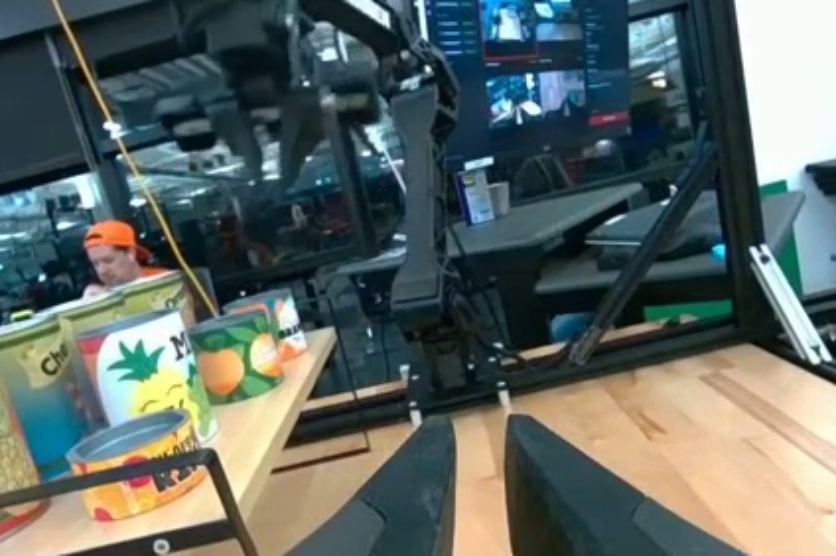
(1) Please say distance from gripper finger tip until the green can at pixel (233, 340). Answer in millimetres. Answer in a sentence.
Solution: The separation between the fingertips and the green can at pixel (233, 340) measures 390 millimetres.
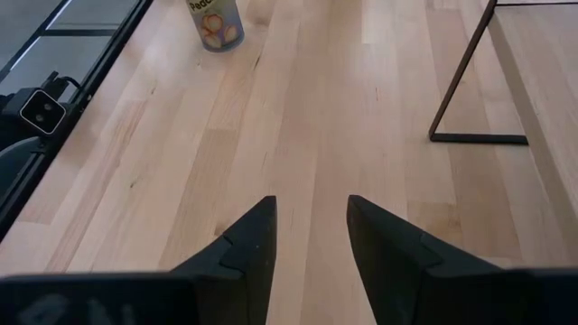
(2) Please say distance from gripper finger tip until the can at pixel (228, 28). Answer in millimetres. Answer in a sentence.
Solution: The separation between the fingertips and the can at pixel (228, 28) measures 381 millimetres.
